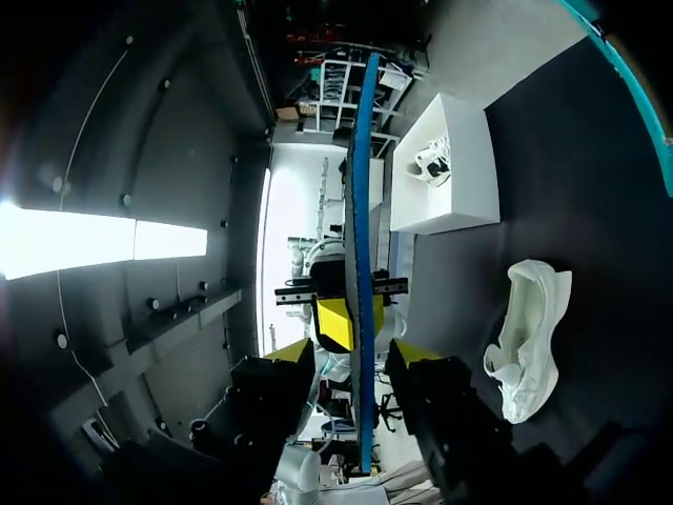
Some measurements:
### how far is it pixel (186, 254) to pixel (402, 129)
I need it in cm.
I'd say 351.7 centimetres.

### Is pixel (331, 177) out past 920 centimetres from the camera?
No

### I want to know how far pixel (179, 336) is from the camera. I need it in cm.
It's 207.0 centimetres away.

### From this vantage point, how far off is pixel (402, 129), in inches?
It's 123.9 inches away.

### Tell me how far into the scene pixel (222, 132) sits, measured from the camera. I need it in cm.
Somewhere near 326.3 centimetres.

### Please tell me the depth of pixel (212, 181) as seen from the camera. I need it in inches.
The camera is 136.4 inches from pixel (212, 181).

